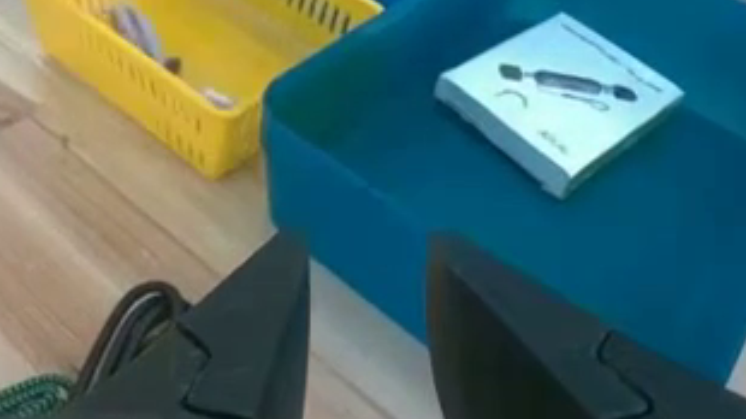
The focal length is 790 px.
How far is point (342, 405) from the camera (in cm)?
28.9
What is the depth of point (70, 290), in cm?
30.8
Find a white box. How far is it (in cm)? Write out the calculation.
Pixel: (561, 97)
Edge pixels: (500, 43), (621, 146)
Apparent size = sqrt((621 - 500)^2 + (146 - 43)^2) = 159 px
True size ≈ 8.3 cm
Depth = focal length * true size / apparent size = 790 * 8.3 / 159 = 41.2 cm
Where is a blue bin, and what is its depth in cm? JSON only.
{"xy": [658, 249], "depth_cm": 36.4}
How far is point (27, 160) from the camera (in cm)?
35.3
